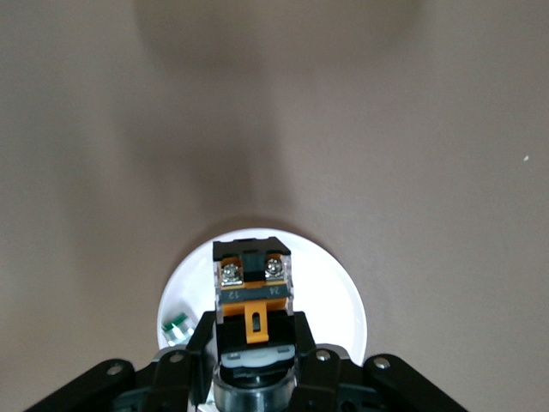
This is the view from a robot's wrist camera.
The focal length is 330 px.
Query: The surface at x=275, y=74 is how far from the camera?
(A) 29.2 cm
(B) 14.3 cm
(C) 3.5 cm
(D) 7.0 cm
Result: A
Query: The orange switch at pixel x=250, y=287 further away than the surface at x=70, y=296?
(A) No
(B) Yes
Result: A
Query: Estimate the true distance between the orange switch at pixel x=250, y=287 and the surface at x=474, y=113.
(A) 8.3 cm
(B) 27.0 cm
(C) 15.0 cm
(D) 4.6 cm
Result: B
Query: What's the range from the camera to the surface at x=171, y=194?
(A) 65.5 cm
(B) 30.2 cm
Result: B
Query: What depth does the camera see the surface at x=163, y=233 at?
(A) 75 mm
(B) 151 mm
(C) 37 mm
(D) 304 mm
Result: D
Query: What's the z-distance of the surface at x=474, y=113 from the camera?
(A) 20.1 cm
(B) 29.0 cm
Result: B
